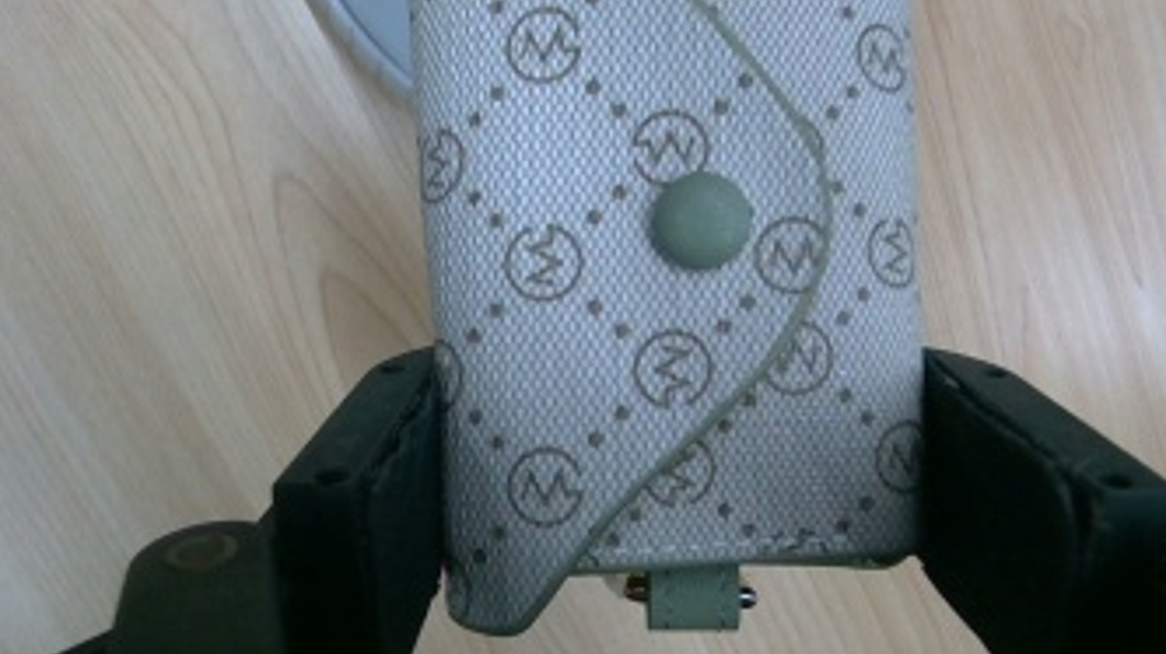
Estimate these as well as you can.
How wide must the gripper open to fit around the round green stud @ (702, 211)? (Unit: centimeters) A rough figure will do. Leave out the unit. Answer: 1
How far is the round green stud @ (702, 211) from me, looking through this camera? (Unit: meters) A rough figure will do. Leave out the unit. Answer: 0.08
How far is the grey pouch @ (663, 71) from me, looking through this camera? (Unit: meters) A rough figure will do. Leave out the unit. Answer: 0.08
